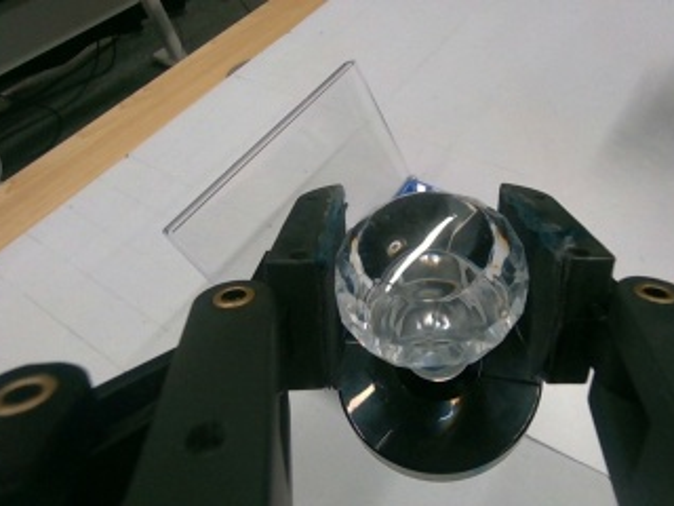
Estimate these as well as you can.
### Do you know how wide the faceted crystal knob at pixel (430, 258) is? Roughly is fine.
It's about 4 centimetres across.

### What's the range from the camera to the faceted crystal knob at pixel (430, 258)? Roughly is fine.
I'd estimate 10 centimetres.

